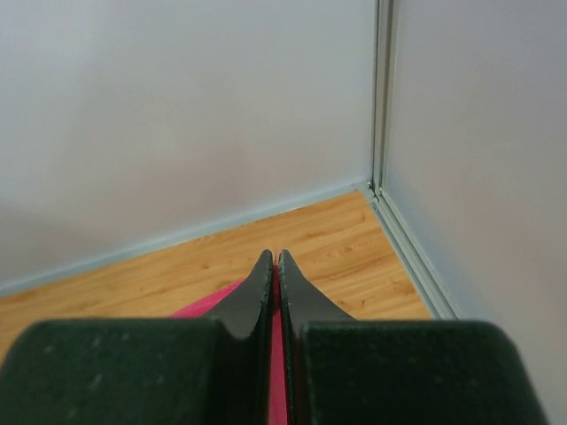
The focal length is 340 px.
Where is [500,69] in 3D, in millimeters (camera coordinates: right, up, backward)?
(254, 163, -389)

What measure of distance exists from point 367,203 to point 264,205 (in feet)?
0.80

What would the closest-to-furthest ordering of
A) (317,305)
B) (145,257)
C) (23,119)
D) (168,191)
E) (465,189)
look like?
(317,305), (465,189), (23,119), (168,191), (145,257)

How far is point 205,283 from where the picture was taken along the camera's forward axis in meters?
0.74

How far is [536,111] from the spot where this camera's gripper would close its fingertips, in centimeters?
36.6

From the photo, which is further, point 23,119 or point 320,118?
point 320,118

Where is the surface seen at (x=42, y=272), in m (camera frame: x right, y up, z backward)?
(-0.580, -0.150, -0.831)

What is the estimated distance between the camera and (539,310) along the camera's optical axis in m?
0.44

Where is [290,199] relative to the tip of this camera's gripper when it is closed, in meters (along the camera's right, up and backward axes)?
(0.027, 0.048, -0.692)

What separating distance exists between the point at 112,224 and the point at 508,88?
76.9cm

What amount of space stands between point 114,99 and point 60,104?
8.5 cm

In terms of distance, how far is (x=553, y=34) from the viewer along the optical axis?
31.8 cm

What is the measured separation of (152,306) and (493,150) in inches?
26.70

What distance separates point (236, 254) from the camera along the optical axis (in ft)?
2.54

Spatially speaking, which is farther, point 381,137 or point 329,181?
point 329,181

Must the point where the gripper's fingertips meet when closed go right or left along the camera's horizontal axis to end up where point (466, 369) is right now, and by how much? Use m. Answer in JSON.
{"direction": "right", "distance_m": 0.018}

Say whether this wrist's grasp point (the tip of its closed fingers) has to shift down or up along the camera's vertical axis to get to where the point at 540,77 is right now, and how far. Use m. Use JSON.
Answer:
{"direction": "up", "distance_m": 0.156}

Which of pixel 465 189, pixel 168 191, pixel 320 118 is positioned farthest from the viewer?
pixel 168 191

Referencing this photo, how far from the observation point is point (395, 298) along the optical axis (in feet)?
2.12

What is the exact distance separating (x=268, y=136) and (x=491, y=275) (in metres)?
0.47

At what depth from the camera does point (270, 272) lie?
0.11 m

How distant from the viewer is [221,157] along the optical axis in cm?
71.2

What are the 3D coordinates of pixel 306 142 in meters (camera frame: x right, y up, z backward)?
(0.058, 0.147, -0.734)

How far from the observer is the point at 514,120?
0.39m

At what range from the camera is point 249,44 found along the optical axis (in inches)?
22.27

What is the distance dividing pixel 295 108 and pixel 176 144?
24.2 cm

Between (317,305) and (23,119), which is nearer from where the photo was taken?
(317,305)
